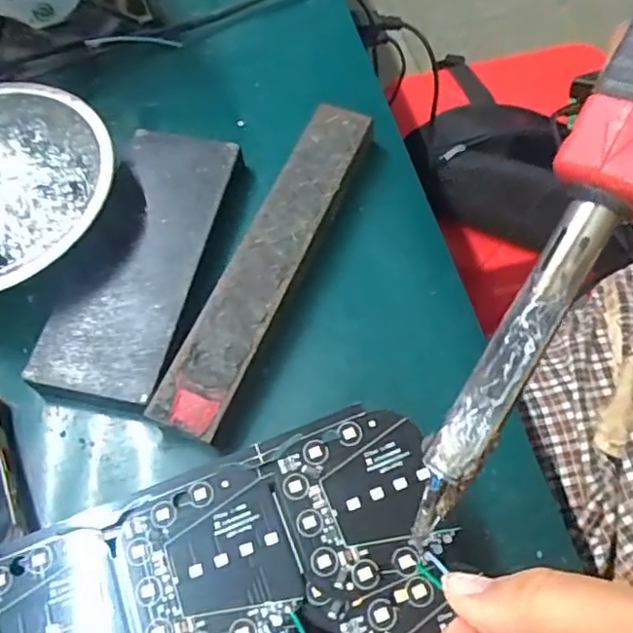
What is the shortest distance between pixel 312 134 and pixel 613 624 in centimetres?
25.5

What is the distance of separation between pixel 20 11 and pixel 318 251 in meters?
0.218

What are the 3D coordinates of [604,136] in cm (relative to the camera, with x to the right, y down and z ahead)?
(7.3, -4.6, 15.5)

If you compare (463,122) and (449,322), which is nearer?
(449,322)

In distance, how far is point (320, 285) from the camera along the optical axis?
30.2 centimetres

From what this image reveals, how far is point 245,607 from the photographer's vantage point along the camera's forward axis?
0.616 ft

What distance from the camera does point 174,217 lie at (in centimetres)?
30.6

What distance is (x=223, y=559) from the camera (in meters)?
0.195

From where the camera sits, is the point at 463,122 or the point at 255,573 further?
the point at 463,122

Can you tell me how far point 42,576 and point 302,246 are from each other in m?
0.171

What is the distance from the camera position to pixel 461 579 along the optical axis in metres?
0.173

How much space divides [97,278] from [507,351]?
205 mm

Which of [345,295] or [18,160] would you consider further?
[18,160]

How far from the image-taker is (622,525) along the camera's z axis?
1.025ft

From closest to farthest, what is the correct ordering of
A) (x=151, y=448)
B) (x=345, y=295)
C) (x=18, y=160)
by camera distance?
(x=151, y=448)
(x=345, y=295)
(x=18, y=160)

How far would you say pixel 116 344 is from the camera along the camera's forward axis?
0.274 meters

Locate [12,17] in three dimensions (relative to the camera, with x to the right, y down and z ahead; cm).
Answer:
(-17.0, -16.7, 34.1)

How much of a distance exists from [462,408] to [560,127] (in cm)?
49.9

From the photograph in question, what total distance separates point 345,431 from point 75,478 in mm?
128

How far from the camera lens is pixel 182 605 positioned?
0.189 meters

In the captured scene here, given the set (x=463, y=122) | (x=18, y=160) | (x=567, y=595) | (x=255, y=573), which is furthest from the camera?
(x=463, y=122)

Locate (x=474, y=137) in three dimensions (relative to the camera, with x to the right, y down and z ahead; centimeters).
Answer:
(15.2, -17.2, 58.7)

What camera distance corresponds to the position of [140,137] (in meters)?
0.331
